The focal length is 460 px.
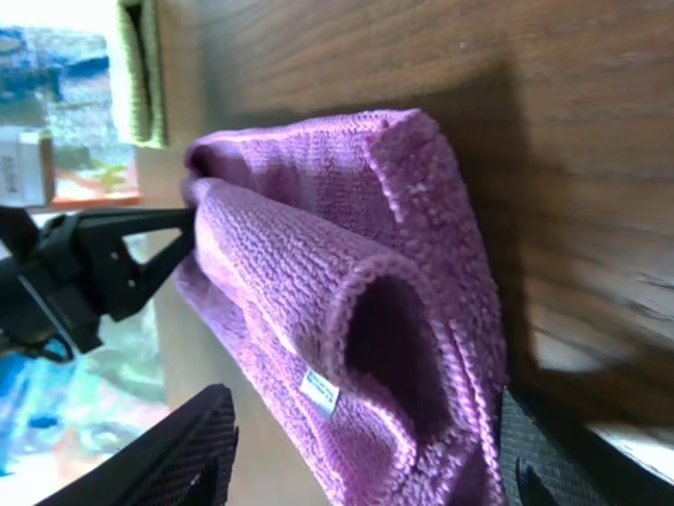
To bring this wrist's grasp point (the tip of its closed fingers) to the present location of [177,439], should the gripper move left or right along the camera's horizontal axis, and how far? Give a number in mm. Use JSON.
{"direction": "left", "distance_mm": 31}

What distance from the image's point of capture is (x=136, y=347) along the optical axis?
4.151ft

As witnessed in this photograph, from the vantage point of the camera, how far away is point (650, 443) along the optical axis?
6.9 cm

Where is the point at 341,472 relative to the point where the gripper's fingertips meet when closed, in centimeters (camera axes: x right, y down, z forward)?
(-0.4, 2.2, 2.3)

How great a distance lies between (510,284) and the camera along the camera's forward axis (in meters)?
0.09

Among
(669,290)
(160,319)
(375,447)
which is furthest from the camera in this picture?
(160,319)

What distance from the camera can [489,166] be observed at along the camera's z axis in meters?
0.09

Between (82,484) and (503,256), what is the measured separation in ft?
0.26

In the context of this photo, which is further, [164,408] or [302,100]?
[164,408]

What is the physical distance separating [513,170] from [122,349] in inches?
53.09

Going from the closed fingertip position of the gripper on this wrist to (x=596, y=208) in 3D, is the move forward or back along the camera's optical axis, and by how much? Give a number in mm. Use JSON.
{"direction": "back", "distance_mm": 23}

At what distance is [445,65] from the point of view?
0.10 metres

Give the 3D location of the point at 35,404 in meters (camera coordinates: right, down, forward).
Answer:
(-0.784, 0.394, 1.226)

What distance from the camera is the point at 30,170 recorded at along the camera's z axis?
263 millimetres

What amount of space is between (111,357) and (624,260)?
1.39 m

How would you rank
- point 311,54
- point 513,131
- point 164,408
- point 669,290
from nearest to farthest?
point 669,290, point 513,131, point 311,54, point 164,408

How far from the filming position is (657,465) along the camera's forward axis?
0.07m

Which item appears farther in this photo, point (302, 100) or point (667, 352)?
point (302, 100)

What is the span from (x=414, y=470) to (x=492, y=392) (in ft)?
0.09

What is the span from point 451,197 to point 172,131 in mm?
405

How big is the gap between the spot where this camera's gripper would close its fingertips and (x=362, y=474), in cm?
2.7

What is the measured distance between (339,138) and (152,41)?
40.0 cm

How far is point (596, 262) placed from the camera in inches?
2.88

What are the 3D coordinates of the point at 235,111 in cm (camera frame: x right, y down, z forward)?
(-5.4, -7.5, 24.4)

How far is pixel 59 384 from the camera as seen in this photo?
1232mm

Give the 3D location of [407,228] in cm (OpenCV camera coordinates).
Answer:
(1.4, -0.5, 8.6)

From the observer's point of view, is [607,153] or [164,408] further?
[164,408]
